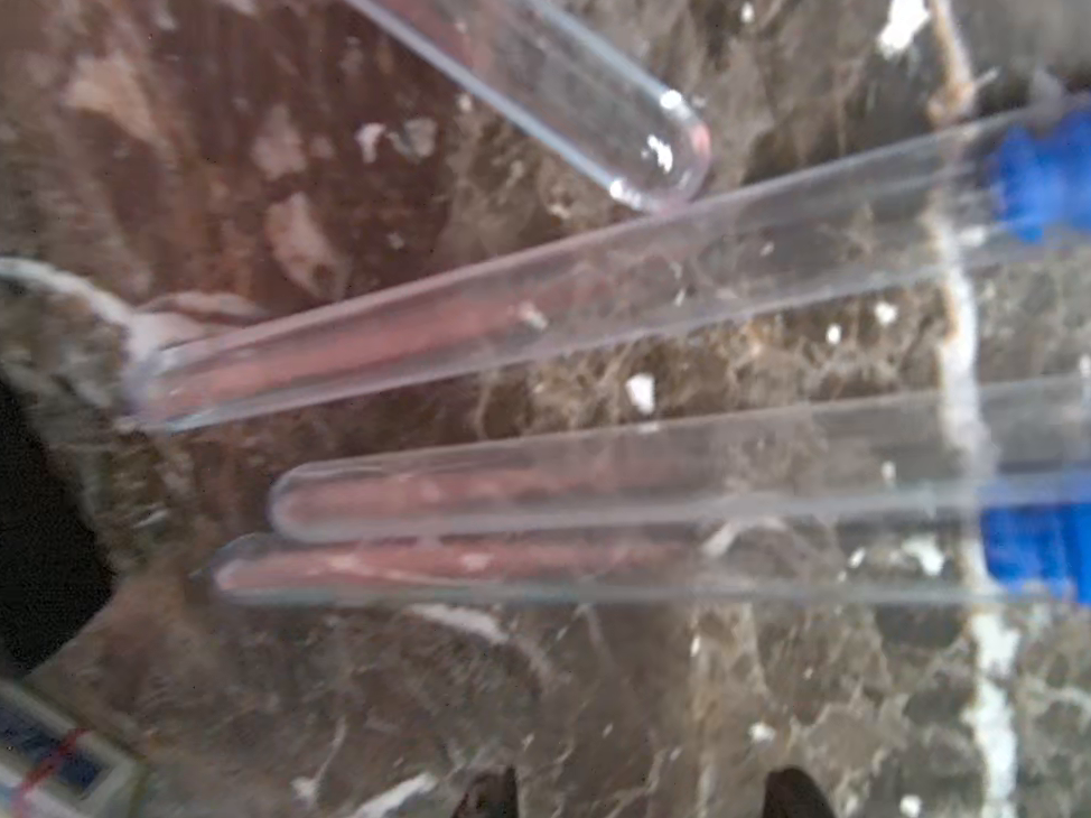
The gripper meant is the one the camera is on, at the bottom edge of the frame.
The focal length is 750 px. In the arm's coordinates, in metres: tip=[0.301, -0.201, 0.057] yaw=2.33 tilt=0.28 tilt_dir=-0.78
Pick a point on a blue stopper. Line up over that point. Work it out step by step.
Blue stopper: pixel (1087, 552)
Going straight down, the gripper lands at: (699, 571)
Offset right in the image ~ 0.054 m
Offset up in the image ~ 0.023 m
Image right, in the arm's axes = (cos(yaw), sin(yaw)) = (cos(2.33), sin(2.33)) = (-0.688, 0.725)
Image up, in the arm's axes = (-sin(yaw), cos(yaw)) = (-0.725, -0.688)
Move = offset right * image right + offset up * image up = 0.054 * (-0.688, 0.725) + 0.023 * (-0.725, -0.688) = (-0.054, 0.023) m
Target = tip + move = (0.301, -0.201) + (-0.054, 0.023) = (0.247, -0.178) m
Distance to move = sqrt((-0.054)**2 + 0.023**2) = 0.059 m
Lined up before moving (within 0.02 m)? 0.059 >= 0.02, so no
